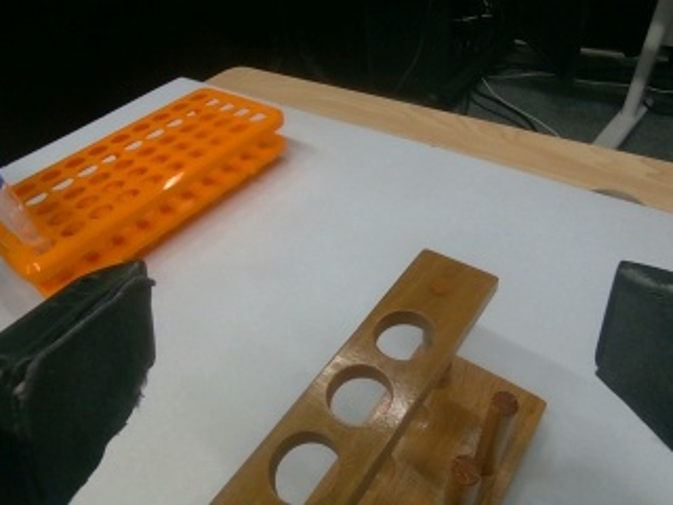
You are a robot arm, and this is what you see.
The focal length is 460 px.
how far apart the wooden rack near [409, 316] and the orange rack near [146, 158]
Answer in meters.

0.289

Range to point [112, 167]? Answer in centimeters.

37.4

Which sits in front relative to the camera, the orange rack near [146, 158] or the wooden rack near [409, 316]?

wooden rack

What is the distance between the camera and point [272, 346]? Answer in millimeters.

282

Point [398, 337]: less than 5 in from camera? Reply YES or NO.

NO.

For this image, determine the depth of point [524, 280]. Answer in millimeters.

295

